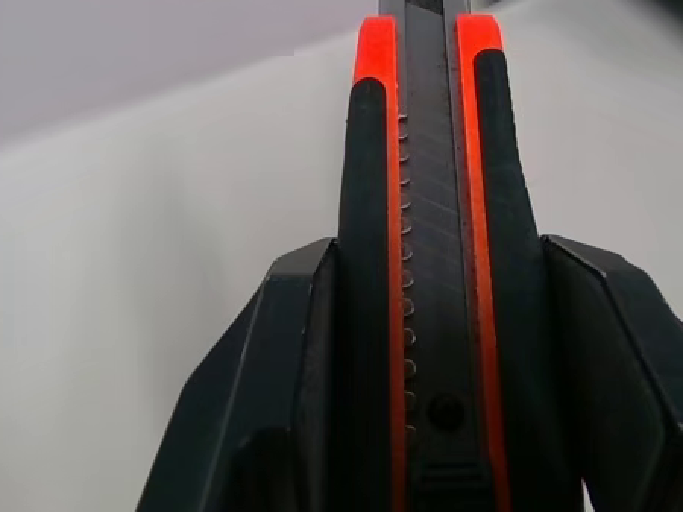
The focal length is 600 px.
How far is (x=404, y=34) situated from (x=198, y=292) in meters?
0.080

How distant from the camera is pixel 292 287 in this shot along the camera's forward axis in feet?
0.247

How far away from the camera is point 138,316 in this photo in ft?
0.497

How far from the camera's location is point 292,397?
0.204 ft

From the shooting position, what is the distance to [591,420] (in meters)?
0.071

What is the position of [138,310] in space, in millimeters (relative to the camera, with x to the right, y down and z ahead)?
(-49, 13, 152)

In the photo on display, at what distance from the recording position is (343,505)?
2.96 inches

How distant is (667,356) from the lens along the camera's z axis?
0.061 meters

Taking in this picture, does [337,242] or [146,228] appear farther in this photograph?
[146,228]

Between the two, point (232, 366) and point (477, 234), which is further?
point (477, 234)

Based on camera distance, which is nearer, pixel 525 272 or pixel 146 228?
pixel 525 272

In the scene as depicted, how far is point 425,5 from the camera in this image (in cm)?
12.6

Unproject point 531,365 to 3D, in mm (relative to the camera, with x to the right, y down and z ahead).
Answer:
(25, 14, 78)

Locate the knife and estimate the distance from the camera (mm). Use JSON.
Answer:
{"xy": [428, 228], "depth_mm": 92}

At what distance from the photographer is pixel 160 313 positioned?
151mm

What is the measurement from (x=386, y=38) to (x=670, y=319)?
0.253 feet

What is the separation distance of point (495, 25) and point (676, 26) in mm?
120

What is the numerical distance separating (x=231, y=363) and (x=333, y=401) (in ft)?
0.058
